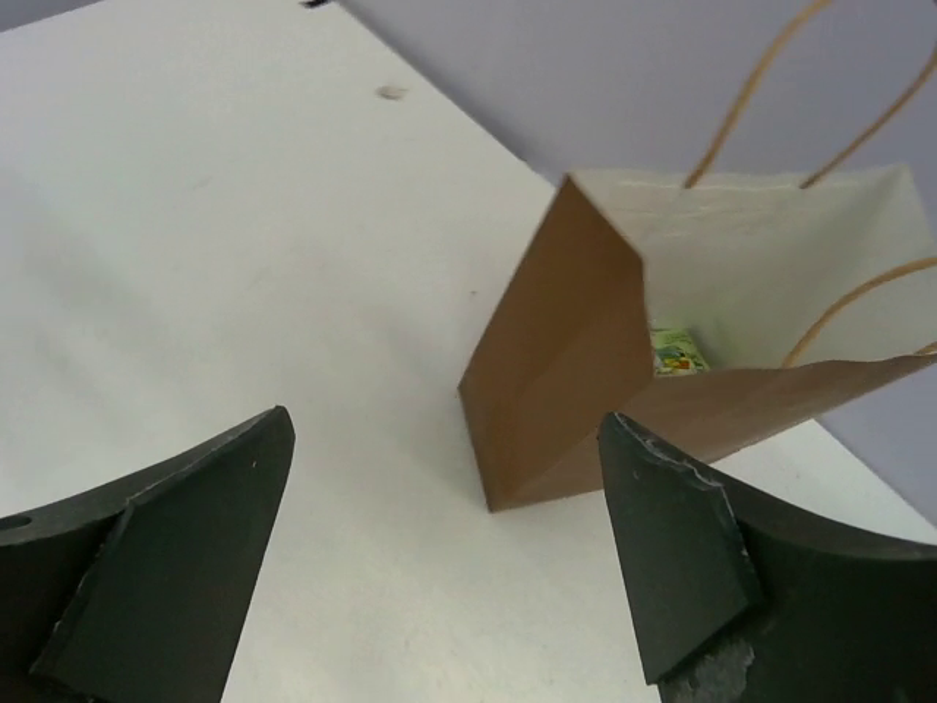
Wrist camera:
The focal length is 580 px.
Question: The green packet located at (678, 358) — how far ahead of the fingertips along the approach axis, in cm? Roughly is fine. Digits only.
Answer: 21

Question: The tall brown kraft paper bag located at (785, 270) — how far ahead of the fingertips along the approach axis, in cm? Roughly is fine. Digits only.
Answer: 21

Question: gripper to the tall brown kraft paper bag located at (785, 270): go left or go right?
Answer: right

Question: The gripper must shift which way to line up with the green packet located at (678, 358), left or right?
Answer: right

